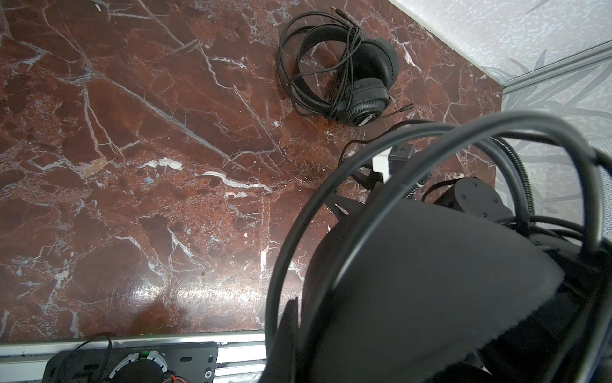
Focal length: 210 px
Input: How far from pixel (x=106, y=101) is pixel (x=190, y=196)?
A) 57.5 cm B) 30.7 cm C) 16.4 cm
Output: C)
Input: Pixel (x=469, y=99) and pixel (x=148, y=215): distance?
A) 84.9 cm B) 22.3 cm C) 54.4 cm D) 34.8 cm
Output: A)
Input: Which has the larger depth value, pixel (x=148, y=215) or pixel (x=444, y=115)?
A) pixel (x=148, y=215) B) pixel (x=444, y=115)
Output: B)
Input: From the camera's point of view, which is nearer: pixel (x=288, y=76) or pixel (x=106, y=101)?
A) pixel (x=106, y=101) B) pixel (x=288, y=76)
Output: A)
Input: Which of pixel (x=190, y=196) and pixel (x=469, y=99) is the camera farther from?
A) pixel (x=469, y=99) B) pixel (x=190, y=196)
Output: A)
Input: How far is pixel (x=187, y=76) from me, looking through this camera?
A) 34.1 cm B) 18.4 cm C) 9.9 cm D) 5.3 cm
Output: A)
Input: I want to know how far pixel (x=288, y=76) is from pixel (x=444, y=115).
A) 46.3 cm B) 95.0 cm
Output: A)
